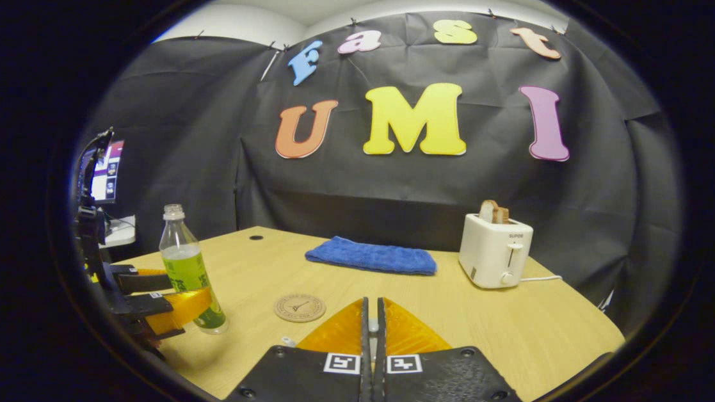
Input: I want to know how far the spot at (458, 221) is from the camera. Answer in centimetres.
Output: 58.4
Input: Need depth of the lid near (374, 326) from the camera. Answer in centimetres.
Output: 9.8
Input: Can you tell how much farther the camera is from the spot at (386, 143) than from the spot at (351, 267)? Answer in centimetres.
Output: 17.1
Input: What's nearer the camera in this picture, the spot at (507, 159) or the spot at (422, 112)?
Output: spot at (507, 159)
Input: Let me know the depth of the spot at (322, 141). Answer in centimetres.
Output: 78.8
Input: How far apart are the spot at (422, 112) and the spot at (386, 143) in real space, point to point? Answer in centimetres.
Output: 17.9
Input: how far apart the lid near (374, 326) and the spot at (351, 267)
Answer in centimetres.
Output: 43.1
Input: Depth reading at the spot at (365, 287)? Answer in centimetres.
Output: 40.9
